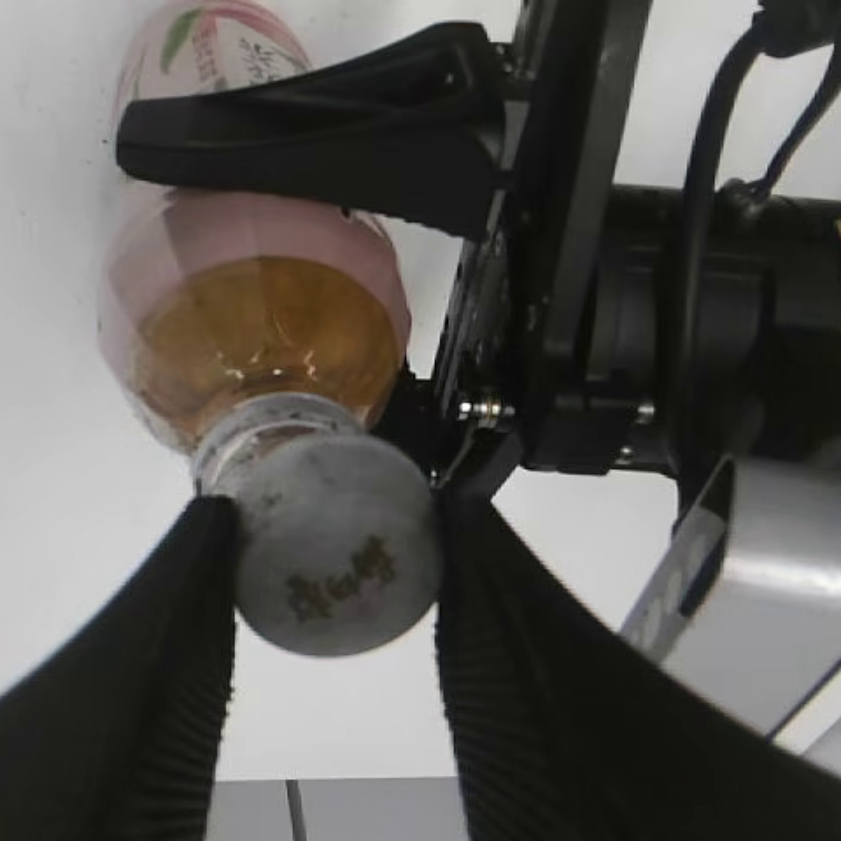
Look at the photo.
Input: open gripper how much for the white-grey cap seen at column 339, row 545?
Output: 26 mm
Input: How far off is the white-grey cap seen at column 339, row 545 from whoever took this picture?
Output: 110 mm
